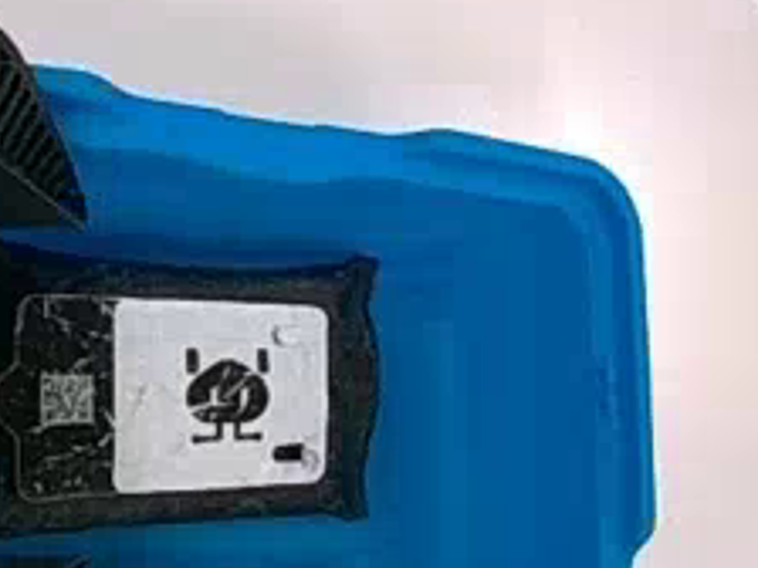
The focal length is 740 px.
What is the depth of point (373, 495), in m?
0.28
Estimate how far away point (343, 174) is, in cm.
19.8
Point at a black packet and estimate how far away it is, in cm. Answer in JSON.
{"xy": [235, 349], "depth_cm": 21.8}
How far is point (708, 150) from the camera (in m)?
0.35
